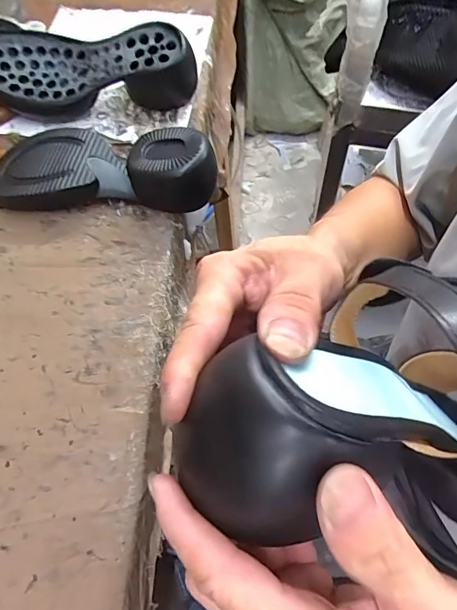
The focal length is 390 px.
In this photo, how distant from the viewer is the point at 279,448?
130mm

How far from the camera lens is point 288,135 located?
1.60m

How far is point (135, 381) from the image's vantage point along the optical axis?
354mm

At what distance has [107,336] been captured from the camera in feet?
1.26

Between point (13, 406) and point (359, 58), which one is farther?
point (359, 58)

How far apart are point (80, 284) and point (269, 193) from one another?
44.29 inches

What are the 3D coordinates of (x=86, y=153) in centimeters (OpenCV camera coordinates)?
(-15.2, -15.8, 46.8)

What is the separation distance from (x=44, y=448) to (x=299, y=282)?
281 mm

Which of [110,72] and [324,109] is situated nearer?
[110,72]

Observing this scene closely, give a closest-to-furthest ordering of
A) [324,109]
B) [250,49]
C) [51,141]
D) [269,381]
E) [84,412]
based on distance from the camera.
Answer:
1. [269,381]
2. [84,412]
3. [51,141]
4. [250,49]
5. [324,109]

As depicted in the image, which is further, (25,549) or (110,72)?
(110,72)

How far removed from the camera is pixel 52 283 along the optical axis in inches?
16.53

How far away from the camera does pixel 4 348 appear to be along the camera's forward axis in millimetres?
385

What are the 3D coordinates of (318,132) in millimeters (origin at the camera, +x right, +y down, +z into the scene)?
(347, -628, 1553)

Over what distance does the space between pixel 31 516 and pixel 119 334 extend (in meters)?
0.17

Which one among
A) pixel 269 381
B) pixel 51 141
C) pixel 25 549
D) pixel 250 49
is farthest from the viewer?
pixel 250 49

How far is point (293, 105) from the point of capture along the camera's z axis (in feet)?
4.85

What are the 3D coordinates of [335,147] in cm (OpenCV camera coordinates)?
(14.4, -20.1, 54.0)

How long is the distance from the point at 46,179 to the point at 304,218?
1022 millimetres

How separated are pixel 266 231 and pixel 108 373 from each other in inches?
41.46

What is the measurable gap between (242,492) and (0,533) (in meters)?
0.27

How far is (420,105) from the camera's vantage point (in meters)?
0.49

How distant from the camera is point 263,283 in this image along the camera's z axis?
19.0 centimetres
